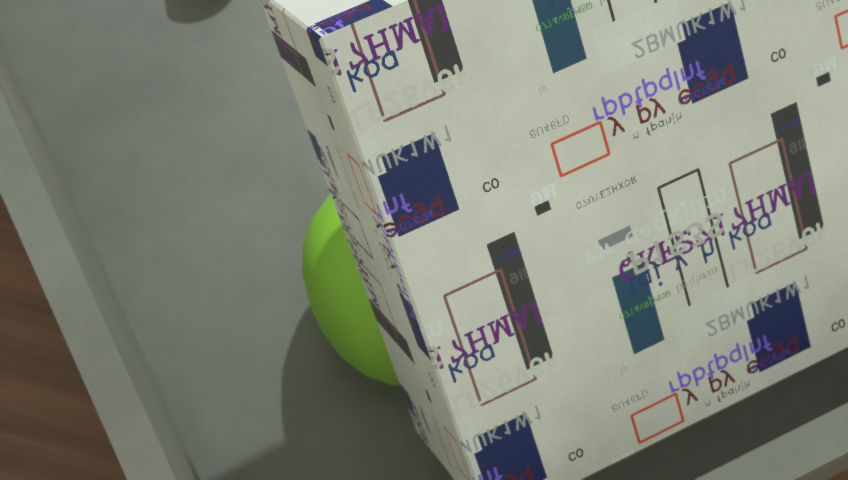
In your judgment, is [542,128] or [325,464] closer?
[542,128]

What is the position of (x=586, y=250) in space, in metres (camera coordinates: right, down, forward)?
(0.046, 0.003, 0.485)

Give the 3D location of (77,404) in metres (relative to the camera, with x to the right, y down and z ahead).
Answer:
(-0.124, 0.059, 0.612)

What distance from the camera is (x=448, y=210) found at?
0.465 metres

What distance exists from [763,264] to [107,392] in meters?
0.196

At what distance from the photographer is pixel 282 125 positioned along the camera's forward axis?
63.9cm

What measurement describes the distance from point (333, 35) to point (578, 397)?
0.447 ft

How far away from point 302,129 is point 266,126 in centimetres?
1.4

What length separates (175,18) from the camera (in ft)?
2.139

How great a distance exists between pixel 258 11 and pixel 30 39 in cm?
8.7

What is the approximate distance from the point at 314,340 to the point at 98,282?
0.095 meters

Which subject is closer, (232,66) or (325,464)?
(325,464)

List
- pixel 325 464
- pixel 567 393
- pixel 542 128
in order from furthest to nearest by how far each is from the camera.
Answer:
pixel 325 464
pixel 567 393
pixel 542 128

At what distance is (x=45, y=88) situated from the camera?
644 mm

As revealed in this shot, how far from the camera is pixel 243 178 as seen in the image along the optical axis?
0.633 m

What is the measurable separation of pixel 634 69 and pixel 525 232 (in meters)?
0.054

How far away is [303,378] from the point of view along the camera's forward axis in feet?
2.007

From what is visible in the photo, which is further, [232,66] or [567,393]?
[232,66]

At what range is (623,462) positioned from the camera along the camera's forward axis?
602 mm

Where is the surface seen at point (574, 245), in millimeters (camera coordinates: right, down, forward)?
(43, 2, 483)

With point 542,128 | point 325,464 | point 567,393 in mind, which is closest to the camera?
point 542,128

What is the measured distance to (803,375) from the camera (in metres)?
0.611

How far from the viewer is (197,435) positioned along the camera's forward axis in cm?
60.6
